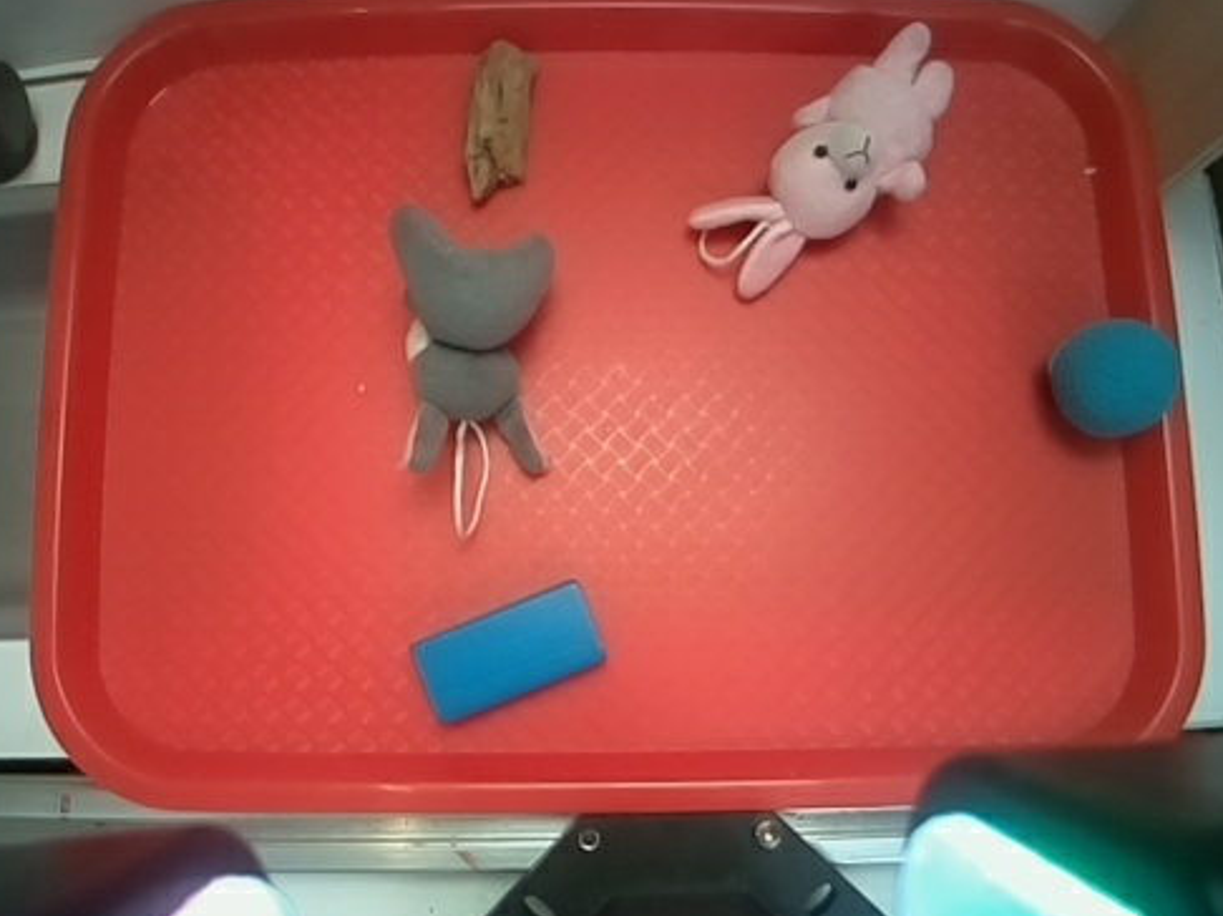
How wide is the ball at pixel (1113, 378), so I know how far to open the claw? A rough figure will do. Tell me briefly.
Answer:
The ball at pixel (1113, 378) measures 2 inches across.
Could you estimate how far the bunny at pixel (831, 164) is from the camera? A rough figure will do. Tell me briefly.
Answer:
Relative to the camera, the bunny at pixel (831, 164) sits at a depth of 12 inches.
